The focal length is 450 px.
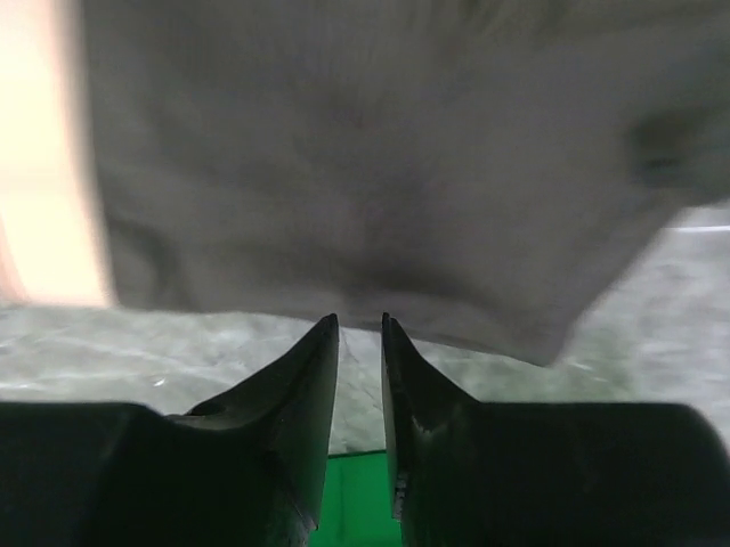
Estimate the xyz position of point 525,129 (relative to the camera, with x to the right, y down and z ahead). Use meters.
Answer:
(0.049, -0.046, 0.144)

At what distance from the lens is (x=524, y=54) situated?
0.130 m

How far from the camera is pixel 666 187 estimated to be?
0.162 metres

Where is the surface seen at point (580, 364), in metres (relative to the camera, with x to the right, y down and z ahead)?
(0.103, 0.047, 0.223)

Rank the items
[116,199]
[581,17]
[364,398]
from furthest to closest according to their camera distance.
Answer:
1. [364,398]
2. [116,199]
3. [581,17]

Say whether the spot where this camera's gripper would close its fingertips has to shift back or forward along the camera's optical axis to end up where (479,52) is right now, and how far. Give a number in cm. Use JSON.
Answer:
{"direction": "back", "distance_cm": 2.0}

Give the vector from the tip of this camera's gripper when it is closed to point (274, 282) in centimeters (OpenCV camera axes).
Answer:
(-3.3, -1.4, 2.6)

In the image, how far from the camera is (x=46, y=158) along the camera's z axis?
13.4 cm

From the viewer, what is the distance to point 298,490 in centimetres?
9.2

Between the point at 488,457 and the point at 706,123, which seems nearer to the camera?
the point at 488,457

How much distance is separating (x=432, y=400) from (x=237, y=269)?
11.1cm

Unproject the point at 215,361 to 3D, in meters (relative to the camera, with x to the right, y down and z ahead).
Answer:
(-0.072, 0.041, 0.204)

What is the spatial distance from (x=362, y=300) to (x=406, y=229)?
38 mm

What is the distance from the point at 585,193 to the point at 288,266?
0.370ft

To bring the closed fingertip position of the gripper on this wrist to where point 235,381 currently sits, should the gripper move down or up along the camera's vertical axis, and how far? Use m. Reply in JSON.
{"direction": "down", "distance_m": 0.034}

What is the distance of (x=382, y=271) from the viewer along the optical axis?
0.580 ft

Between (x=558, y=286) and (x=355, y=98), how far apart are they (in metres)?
0.115

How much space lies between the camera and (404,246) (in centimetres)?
17.0

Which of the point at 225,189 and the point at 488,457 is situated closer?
the point at 488,457

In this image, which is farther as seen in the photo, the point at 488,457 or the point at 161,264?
the point at 161,264

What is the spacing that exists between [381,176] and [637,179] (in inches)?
3.61

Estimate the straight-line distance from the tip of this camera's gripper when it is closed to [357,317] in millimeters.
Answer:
42

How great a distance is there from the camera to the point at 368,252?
171 mm

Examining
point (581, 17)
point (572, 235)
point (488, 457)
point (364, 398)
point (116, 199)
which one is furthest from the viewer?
point (364, 398)

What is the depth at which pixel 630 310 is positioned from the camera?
201mm

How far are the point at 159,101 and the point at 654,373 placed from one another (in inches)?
10.03

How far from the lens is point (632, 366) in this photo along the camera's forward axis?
0.228 m
